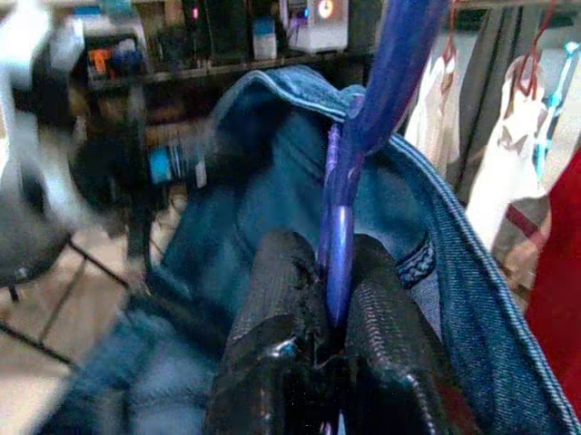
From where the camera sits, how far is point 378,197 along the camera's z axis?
0.394 ft

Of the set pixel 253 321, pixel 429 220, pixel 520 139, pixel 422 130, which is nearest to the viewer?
pixel 253 321

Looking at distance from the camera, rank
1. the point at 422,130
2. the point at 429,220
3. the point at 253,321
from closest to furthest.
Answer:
the point at 253,321, the point at 429,220, the point at 422,130

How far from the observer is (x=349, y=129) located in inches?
2.66

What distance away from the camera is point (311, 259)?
0.075 m

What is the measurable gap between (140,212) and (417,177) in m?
0.172

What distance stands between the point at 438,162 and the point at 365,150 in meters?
0.789

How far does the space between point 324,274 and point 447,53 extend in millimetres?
742

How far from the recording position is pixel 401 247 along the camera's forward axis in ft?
0.378

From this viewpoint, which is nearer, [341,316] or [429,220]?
[341,316]

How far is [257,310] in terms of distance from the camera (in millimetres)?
64

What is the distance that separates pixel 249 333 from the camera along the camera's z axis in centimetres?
6.1

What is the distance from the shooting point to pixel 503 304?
0.085m

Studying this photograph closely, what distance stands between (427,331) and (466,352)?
40mm

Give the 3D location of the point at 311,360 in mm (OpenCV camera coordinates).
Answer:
(3, 23, 58)

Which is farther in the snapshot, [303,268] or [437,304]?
[437,304]

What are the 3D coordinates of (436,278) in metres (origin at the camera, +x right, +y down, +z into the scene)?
(0.041, 0.018, 0.103)

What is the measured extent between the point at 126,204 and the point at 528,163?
518mm

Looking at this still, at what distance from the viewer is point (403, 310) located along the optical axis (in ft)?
0.209

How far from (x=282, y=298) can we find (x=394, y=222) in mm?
65

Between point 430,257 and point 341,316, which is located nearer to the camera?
point 341,316

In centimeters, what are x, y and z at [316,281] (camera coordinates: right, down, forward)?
(0.5, 1.3, 6.9)

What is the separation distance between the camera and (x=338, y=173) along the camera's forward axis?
7.5 centimetres
